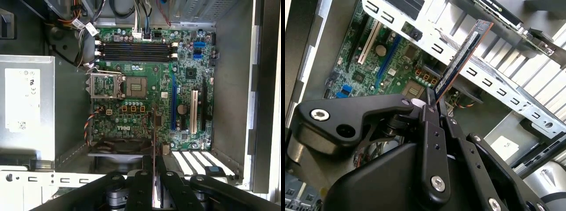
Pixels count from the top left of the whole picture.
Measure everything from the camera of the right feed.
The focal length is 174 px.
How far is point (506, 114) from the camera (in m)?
0.23
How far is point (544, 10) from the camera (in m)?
0.28
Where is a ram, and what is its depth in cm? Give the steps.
Pixel: (465, 52)
Endpoints: (434, 95), (486, 20)
Apparent size = √((486 - 434)² + (95 - 20)²) = 91 px
True size ≈ 6.7 cm
Distance = focal length · true size / apparent size = 174 · 6.7 / 91 = 12.8 cm
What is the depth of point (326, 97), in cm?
36.8
